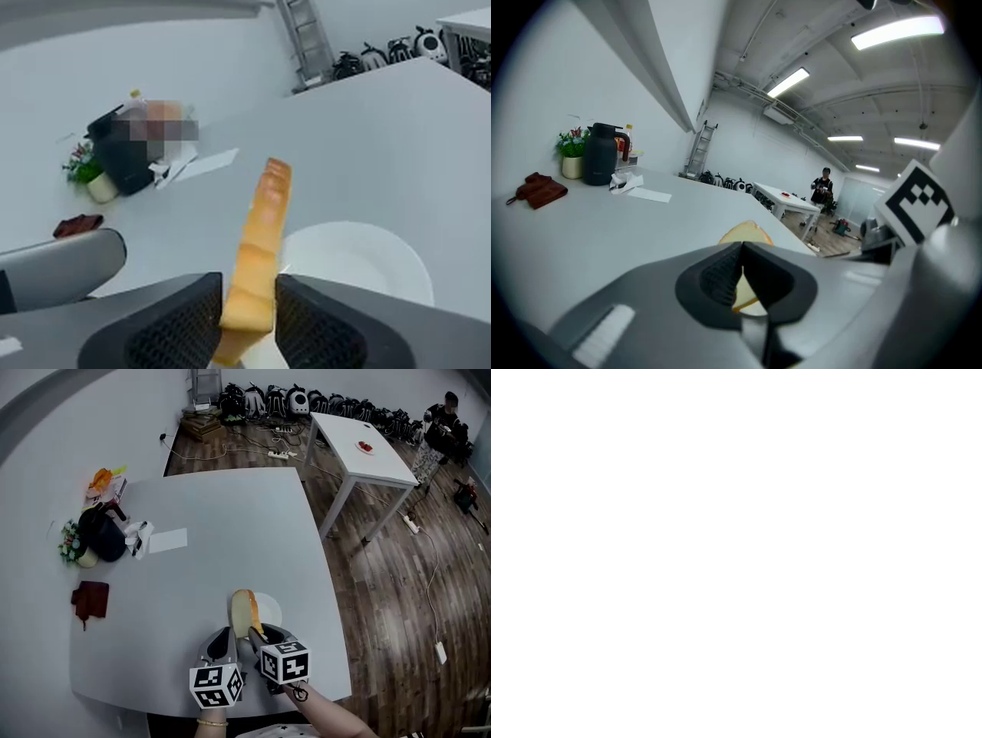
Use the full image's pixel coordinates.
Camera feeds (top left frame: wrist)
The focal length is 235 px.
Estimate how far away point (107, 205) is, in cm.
59.3
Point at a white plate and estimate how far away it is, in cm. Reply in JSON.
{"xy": [358, 265], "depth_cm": 16.5}
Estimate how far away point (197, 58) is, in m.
1.298
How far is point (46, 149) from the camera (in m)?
0.549
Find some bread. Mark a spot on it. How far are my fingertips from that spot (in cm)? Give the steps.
Where the fingertips would meet: pixel (234, 263), depth ≈ 10.7 cm
Bread: pixel (257, 227), depth ≈ 12.2 cm
Forward = object depth - fingertip depth = 12.2 - 10.7 = 1.5 cm
Right of the fingertips ≈ 1.1 cm
Down from the fingertips ≈ -1.3 cm
Distance = √(forward² + right² + down²) = √(1.5² + 1.1² + (-1.3)²) = 2.3 cm
